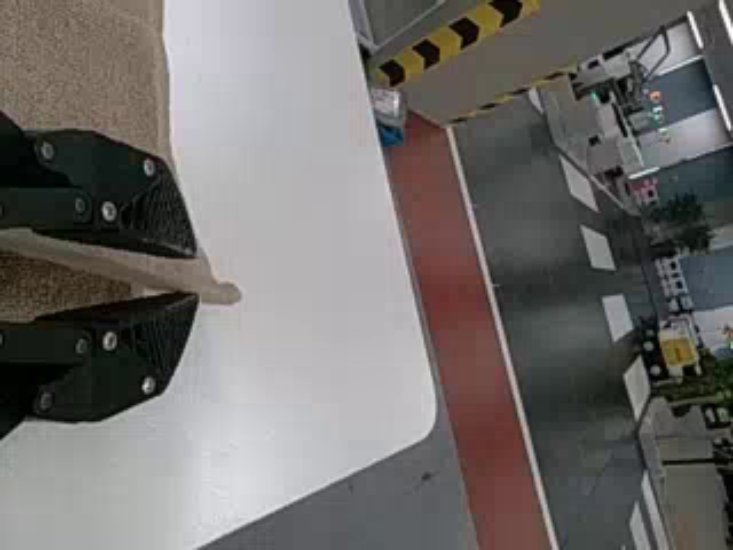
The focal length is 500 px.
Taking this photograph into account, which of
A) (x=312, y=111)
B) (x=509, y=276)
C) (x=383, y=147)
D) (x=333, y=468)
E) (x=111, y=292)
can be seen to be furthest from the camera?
(x=509, y=276)

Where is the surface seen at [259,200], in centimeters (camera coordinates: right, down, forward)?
(-7.7, -5.3, 35.7)

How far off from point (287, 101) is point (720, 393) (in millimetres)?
8666

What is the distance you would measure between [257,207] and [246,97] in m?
0.090

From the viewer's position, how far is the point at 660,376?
774.4 cm

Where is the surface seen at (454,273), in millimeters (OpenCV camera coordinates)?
(468, -6, 2652)

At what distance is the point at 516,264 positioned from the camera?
360.7 cm

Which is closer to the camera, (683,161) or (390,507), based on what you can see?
(390,507)

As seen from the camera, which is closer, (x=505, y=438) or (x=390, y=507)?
(x=390, y=507)

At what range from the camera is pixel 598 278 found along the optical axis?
6322 millimetres

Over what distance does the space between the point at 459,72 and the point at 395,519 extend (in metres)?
2.014

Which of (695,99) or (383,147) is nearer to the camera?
(383,147)

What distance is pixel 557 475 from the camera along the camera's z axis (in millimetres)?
3143

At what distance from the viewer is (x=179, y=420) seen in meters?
0.263

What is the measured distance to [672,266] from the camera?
524.93 inches

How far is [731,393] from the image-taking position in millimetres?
7108

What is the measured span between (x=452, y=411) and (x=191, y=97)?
209.1 centimetres

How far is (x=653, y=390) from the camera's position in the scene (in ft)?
24.553

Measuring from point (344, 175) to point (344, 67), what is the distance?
133 mm

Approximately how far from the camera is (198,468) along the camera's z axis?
263 millimetres

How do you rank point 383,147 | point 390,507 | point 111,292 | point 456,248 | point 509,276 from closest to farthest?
point 111,292
point 390,507
point 383,147
point 456,248
point 509,276

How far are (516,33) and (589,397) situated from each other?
3.313 metres

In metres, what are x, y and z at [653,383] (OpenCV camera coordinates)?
(4.424, 1.677, 7.629)
